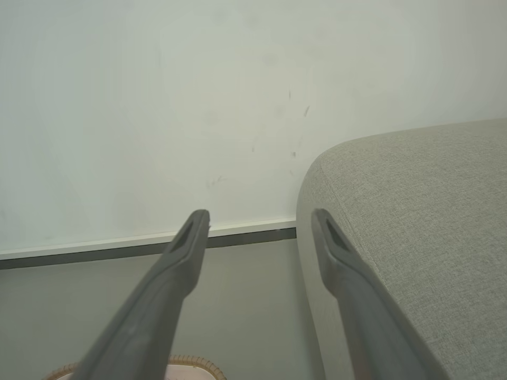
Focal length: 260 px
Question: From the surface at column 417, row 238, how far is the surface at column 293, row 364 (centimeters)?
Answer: Approximately 36.8 centimeters.

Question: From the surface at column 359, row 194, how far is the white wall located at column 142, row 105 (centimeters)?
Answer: Approximately 45.0 centimeters.

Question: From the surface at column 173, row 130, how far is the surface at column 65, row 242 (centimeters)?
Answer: Approximately 48.2 centimeters.

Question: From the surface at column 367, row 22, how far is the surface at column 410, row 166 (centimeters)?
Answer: Approximately 30.5 centimeters.

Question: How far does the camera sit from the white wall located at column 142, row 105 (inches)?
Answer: Approximately 20.8 inches.

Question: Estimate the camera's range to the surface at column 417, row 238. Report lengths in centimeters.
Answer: Approximately 21.1 centimeters.

